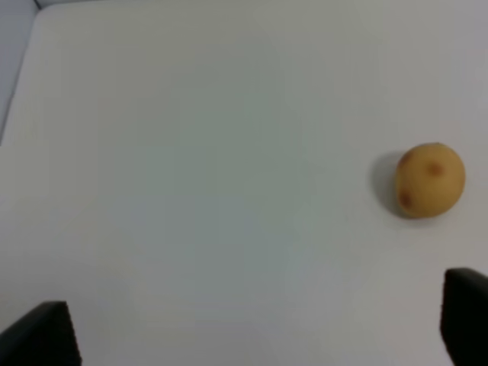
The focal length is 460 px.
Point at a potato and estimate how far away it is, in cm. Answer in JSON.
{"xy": [428, 181], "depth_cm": 39.8}
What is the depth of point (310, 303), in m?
0.41
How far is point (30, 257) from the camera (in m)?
0.46
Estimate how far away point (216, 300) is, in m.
0.42
